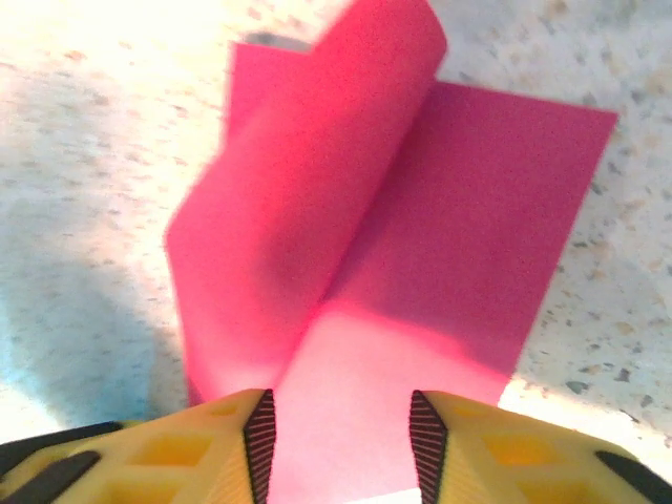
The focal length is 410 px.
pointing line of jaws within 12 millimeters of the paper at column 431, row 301 No.
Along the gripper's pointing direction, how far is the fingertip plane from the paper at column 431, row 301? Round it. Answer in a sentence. Looking down the gripper's axis, the fingertips are behind the paper at column 431, row 301 by 1 inch.
